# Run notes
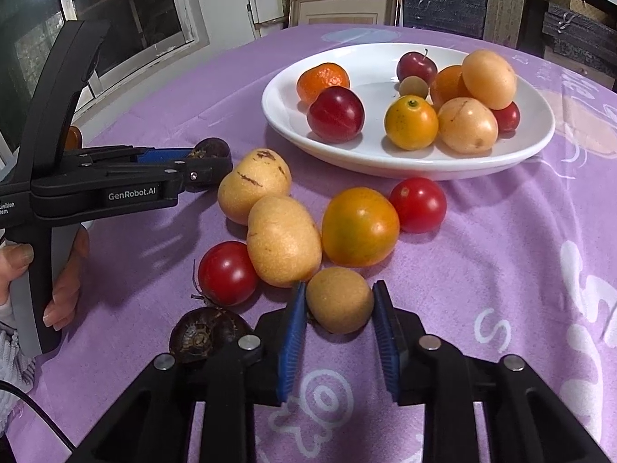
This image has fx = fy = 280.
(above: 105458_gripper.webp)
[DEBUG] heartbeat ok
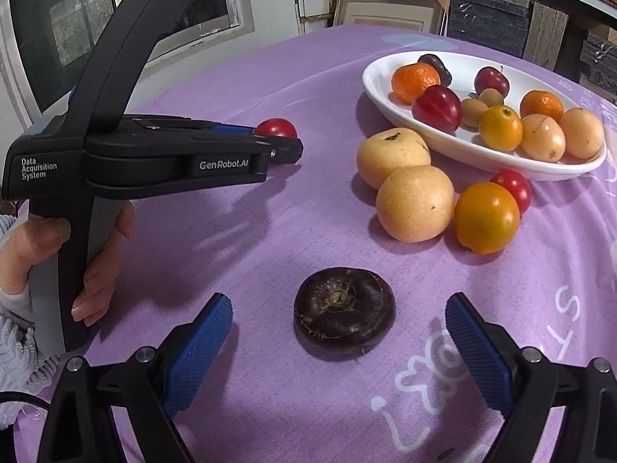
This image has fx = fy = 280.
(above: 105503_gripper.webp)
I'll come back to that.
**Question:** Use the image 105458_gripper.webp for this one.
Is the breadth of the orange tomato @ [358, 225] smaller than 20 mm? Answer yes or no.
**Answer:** No.

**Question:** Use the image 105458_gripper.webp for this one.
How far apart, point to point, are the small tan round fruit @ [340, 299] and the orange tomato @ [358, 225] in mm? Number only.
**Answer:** 33

